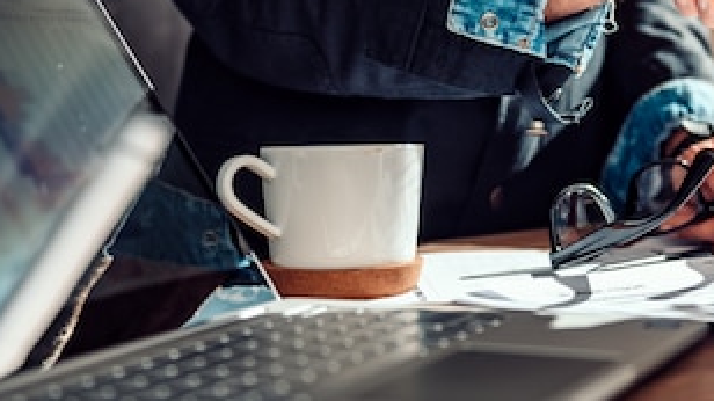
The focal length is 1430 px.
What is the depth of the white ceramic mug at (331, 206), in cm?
87.9
